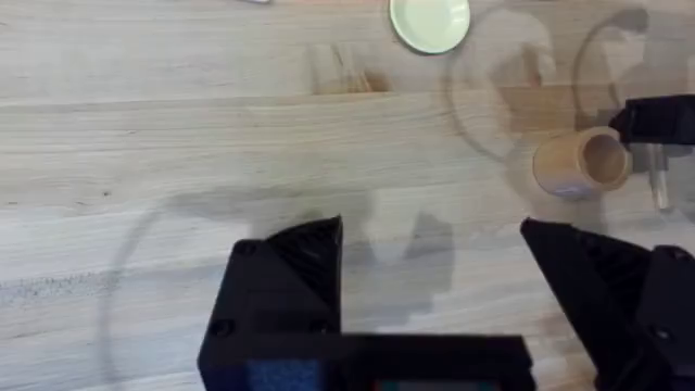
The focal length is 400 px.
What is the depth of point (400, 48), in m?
0.377
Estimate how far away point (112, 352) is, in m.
0.320
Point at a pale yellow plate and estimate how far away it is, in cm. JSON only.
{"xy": [430, 22], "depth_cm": 38.0}
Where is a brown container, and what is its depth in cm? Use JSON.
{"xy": [582, 161], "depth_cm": 34.6}
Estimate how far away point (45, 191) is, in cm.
31.4
